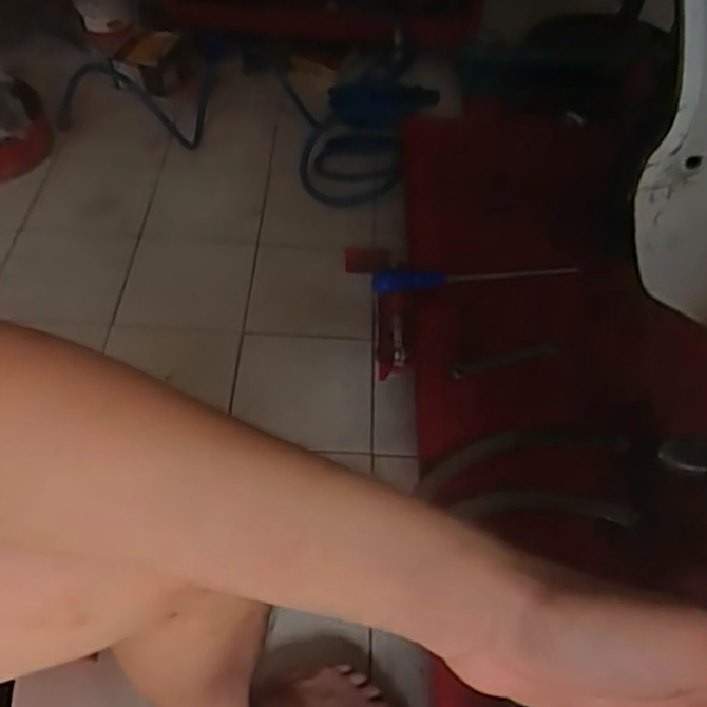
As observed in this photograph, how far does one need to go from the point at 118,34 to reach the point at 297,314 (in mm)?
715

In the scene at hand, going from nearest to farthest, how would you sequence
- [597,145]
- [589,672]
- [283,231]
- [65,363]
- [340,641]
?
1. [589,672]
2. [65,363]
3. [340,641]
4. [597,145]
5. [283,231]

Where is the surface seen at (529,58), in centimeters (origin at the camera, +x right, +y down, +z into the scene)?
(28.9, -48.5, 112.9)

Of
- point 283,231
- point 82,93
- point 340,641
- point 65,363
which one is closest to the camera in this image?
point 65,363

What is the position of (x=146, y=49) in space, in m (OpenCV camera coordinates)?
(-0.395, -0.580, 1.310)

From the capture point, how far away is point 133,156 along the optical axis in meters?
1.201

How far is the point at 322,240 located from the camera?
1.112 meters

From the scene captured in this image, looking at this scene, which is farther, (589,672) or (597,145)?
(597,145)

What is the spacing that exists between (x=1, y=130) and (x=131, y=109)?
214 mm

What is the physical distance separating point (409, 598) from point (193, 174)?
1073 mm

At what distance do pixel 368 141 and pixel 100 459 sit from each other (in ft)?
3.455

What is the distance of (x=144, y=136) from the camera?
1201mm

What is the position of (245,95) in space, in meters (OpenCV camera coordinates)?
(-0.202, -0.481, 1.281)

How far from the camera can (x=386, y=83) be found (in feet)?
3.984

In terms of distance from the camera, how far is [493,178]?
1.029 m

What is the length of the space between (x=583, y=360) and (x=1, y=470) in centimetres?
64.2

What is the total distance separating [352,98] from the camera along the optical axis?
4.022 feet

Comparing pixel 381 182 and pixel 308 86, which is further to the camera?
pixel 308 86

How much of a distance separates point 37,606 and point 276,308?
31.25 inches

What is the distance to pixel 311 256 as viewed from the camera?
1.102 m

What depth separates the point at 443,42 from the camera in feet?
4.002

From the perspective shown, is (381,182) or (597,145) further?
(381,182)

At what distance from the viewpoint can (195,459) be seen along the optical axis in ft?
0.841
